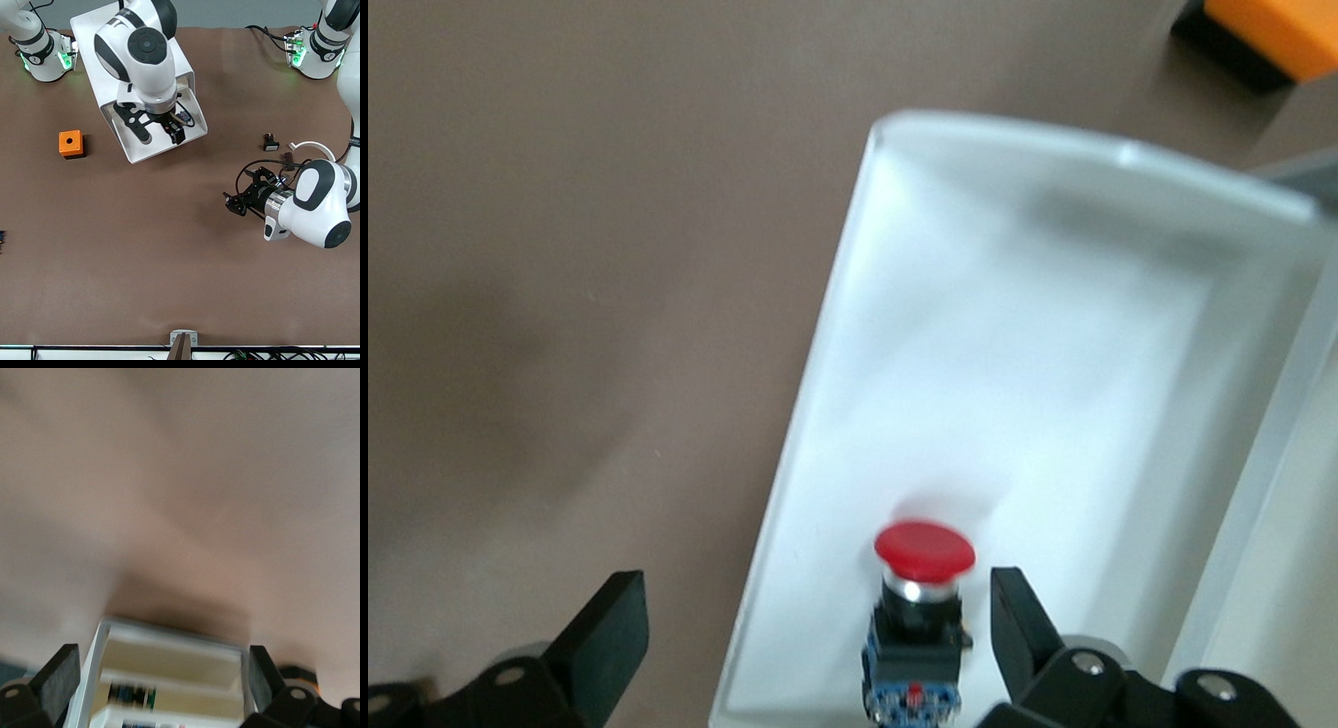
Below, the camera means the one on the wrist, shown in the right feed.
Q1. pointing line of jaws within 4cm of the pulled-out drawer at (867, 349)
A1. no

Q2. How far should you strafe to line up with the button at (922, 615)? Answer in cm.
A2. From here, 4cm right.

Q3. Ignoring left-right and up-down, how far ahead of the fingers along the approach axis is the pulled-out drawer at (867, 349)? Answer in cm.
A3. Around 7cm forward.

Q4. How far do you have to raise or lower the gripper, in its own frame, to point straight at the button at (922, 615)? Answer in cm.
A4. Moving 4cm down aligns it.

